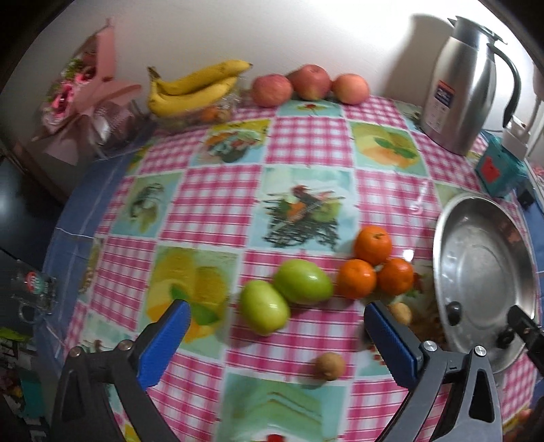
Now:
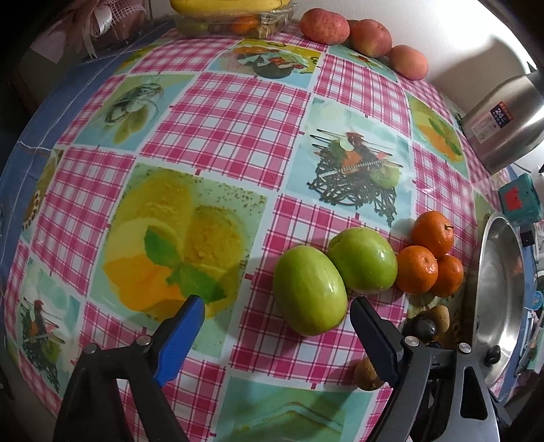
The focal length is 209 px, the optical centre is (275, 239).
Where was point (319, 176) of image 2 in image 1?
[271, 230]
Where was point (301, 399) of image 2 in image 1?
[279, 390]
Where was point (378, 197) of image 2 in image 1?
[320, 231]
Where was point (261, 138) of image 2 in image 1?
[230, 213]
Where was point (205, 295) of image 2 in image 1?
[206, 320]
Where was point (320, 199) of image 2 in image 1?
[273, 246]
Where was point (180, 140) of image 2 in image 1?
[181, 226]
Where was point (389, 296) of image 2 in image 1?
[341, 304]
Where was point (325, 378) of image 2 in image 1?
[295, 372]
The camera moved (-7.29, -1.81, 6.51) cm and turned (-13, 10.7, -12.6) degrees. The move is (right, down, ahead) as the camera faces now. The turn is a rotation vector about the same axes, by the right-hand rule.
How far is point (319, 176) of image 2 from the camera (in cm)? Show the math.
Same point in image 1: (271, 230)
Lens distortion: small
Corrected for the turn = (271, 230) rotated by (13, -10.7, 12.6) degrees = (238, 176)
Shift in x = 238 − 319 = -81 px
Pixels from centre = 238 − 275 = -37 px
Depth = (focal length × move right − pixels from centre × move ahead) ÷ shift = (209 × (-7.29) − (-37) × 6.51) ÷ (-81) = (-1523.61 − (-240.87)) ÷ (-81) = -1282.74 ÷ (-81) = 15.8 cm
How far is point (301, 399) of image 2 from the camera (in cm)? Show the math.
Same point in image 1: (279, 390)
Lens distortion: too large to triangulate
Estimated depth ≈ 11.6 cm
